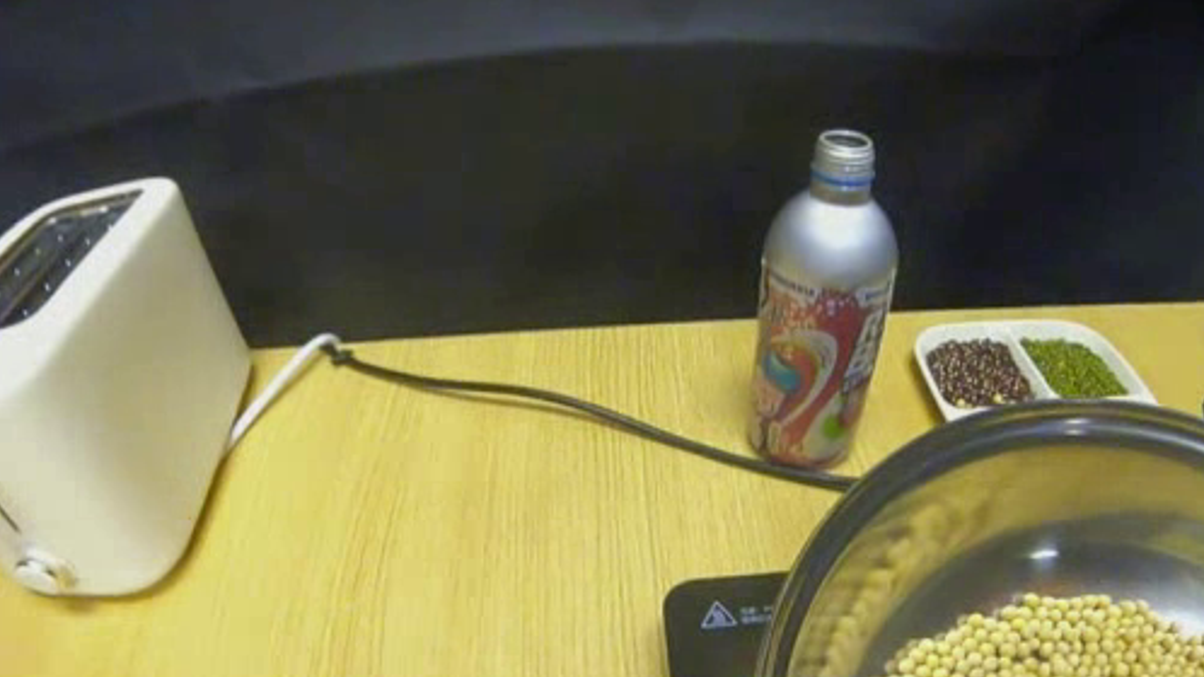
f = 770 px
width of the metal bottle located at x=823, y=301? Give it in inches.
2.2 in

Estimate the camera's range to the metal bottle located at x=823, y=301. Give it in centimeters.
30.9 cm

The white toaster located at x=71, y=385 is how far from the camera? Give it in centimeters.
26.8 cm

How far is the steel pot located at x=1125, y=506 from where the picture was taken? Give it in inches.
9.4 in

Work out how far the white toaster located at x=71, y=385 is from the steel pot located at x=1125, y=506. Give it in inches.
16.6 in

